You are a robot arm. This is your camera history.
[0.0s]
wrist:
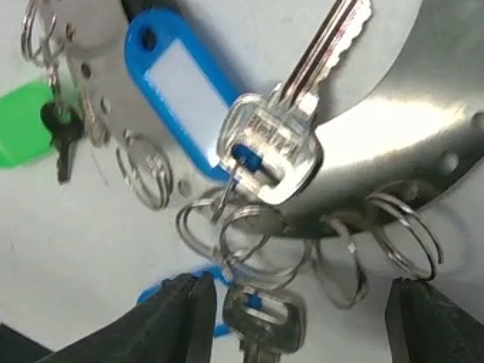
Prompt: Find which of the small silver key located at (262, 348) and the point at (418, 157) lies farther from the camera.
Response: Looks like the small silver key located at (262, 348).

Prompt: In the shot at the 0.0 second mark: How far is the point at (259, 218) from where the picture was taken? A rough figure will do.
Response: Roughly 7 inches.

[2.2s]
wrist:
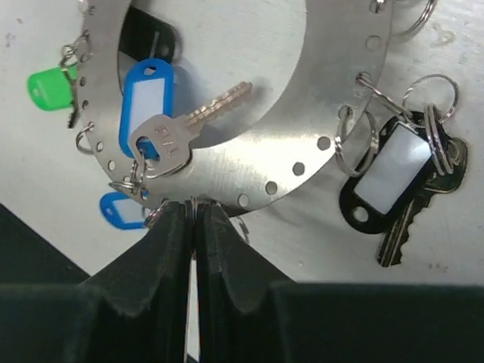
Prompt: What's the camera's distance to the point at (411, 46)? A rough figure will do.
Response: 6 inches, roughly.

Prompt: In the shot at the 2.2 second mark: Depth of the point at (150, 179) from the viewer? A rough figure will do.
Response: Roughly 7 inches from the viewpoint.

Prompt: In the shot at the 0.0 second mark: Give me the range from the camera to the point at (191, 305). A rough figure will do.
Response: 5 inches, roughly.

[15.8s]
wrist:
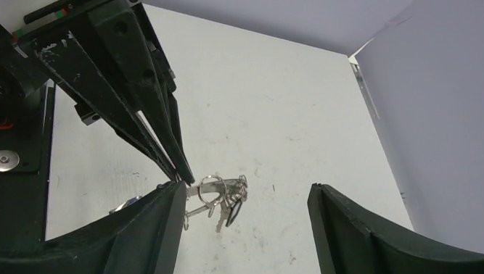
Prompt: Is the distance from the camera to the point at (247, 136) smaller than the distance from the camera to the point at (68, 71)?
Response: no

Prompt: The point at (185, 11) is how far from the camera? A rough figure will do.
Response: I'd estimate 27 inches.

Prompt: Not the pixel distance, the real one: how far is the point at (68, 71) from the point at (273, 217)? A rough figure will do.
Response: Just about 17 inches.

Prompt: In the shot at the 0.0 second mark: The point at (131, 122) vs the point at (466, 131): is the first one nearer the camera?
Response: no

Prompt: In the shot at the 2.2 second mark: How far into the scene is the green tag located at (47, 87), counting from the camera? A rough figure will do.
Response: That's 9 inches.

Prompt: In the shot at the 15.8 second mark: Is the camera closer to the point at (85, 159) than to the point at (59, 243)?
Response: no

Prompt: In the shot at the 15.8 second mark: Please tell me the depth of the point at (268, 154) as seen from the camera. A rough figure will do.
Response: Roughly 24 inches.

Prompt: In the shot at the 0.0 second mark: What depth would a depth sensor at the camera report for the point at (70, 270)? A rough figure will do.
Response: 9 inches from the camera.

